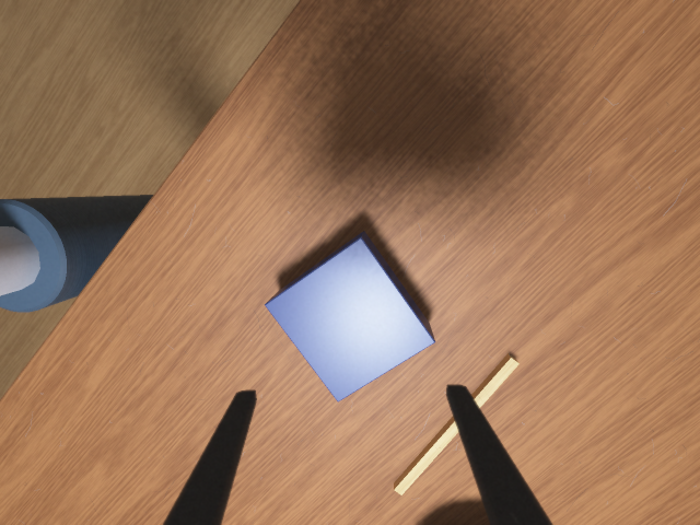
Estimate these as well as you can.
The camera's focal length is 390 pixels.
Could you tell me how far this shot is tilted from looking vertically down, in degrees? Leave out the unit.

12

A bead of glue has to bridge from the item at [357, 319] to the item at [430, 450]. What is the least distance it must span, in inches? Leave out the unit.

2.5

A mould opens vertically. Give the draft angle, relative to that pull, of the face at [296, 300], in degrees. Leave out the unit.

90

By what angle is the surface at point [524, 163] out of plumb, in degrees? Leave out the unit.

90

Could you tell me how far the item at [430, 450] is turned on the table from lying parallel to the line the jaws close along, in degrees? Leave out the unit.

53

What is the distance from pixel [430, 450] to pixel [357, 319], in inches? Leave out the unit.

5.3

